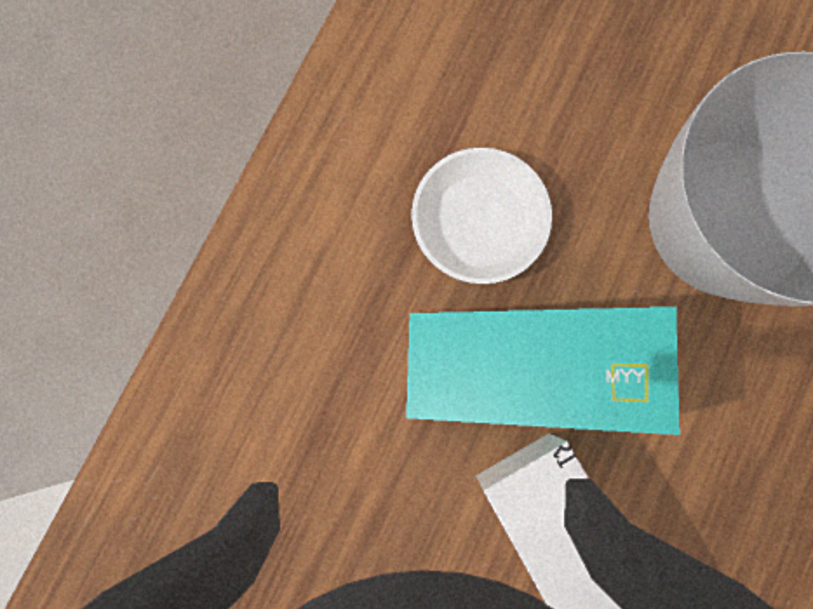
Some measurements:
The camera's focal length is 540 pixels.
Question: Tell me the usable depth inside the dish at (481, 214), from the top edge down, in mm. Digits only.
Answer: 16

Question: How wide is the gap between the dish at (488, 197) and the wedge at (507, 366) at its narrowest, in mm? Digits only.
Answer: 19

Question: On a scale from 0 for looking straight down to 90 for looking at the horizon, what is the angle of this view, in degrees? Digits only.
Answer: 8

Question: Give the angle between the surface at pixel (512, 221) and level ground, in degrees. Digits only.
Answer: 0

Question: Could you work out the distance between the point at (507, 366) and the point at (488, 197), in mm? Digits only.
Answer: 122

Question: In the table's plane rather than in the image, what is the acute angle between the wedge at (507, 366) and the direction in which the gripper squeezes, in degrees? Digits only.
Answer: 2

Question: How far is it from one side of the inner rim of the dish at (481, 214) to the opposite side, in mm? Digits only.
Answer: 88

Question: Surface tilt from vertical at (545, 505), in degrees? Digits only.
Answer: 90

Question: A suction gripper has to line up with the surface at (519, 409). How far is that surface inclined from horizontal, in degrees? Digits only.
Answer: 24

